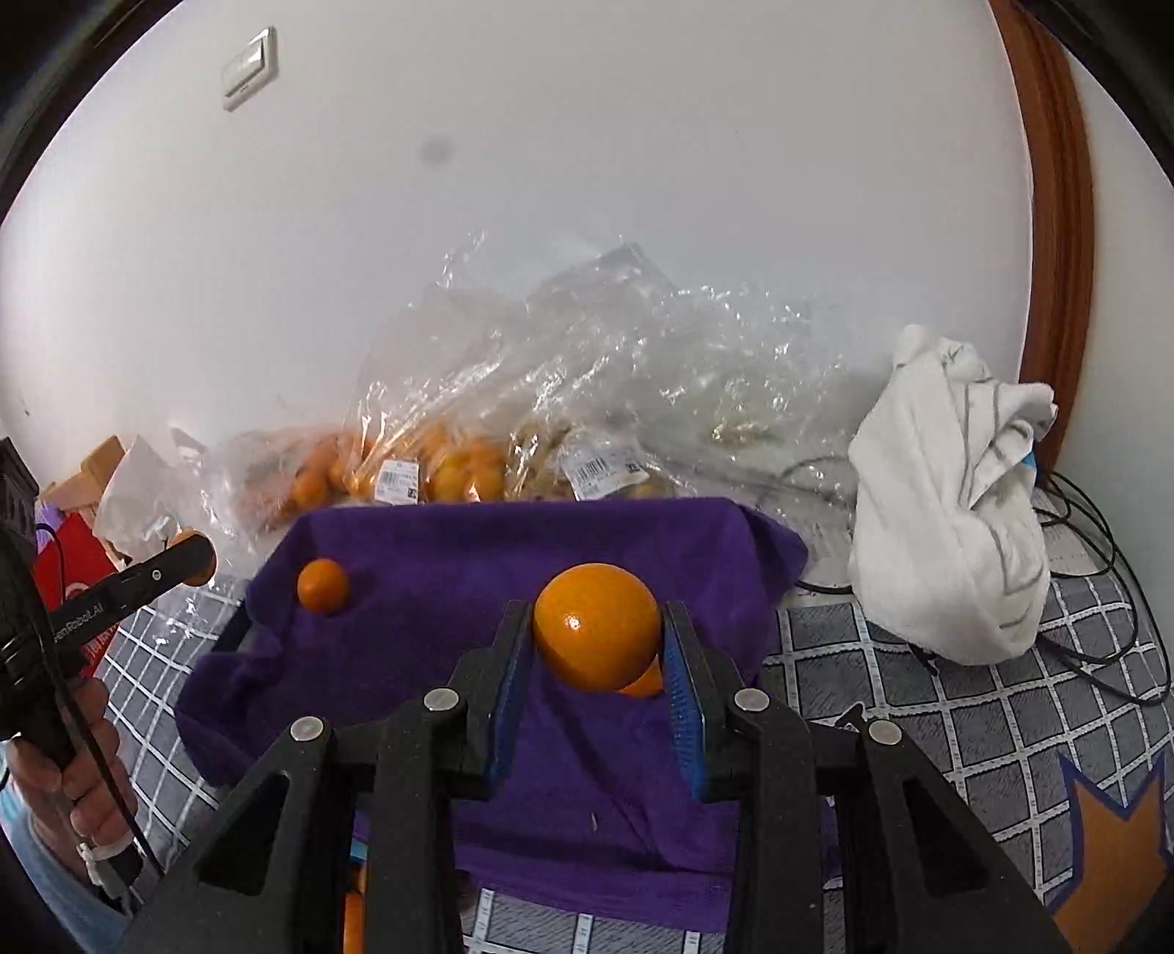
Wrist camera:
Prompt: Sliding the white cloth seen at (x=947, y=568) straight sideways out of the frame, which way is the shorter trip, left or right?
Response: right

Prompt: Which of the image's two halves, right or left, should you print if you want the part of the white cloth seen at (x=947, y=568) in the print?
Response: right

